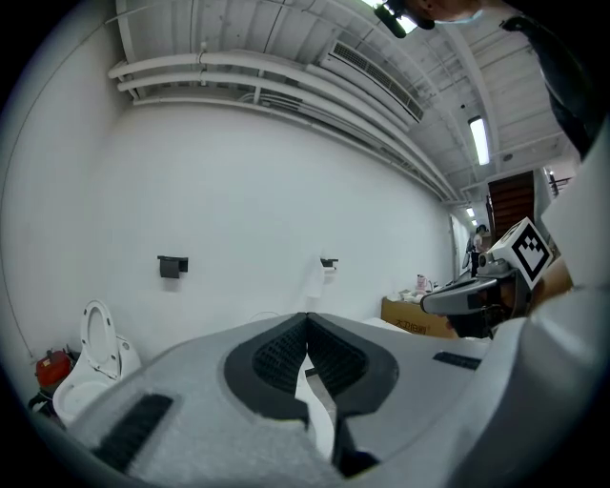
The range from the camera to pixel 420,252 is 209.6 cm.
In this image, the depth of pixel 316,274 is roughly 113.6 cm.
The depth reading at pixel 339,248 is 134.6 cm.
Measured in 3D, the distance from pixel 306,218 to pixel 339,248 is 42.7 cm.
